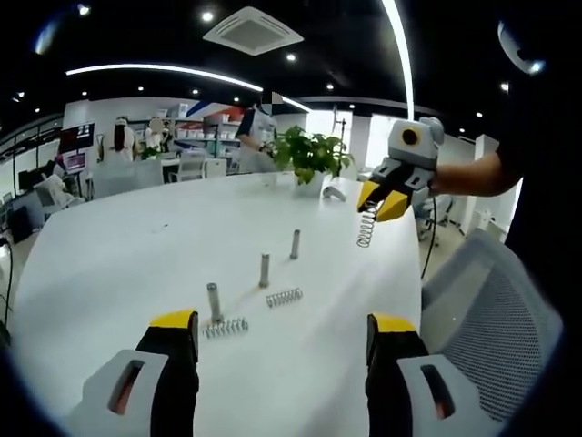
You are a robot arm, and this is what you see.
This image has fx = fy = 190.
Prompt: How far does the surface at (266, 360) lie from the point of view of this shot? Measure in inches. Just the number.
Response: 7

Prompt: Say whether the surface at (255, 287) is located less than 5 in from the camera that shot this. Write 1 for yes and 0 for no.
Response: 0

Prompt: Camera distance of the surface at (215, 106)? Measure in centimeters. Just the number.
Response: 437

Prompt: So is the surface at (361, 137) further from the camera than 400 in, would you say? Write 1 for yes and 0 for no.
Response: 0

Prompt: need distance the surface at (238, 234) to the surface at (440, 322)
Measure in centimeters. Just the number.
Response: 47

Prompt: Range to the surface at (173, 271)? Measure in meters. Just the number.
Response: 0.28

